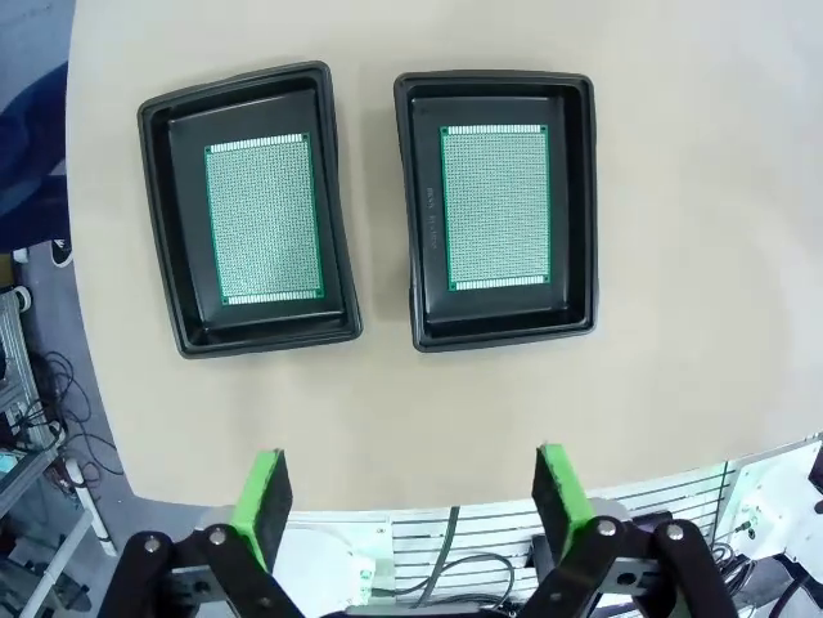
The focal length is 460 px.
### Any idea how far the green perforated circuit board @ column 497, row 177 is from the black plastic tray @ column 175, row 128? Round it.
~9 inches

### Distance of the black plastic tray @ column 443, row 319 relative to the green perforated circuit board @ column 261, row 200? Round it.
~6 inches

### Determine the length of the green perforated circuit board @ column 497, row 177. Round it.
~5 inches

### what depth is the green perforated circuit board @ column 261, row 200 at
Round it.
~12 inches

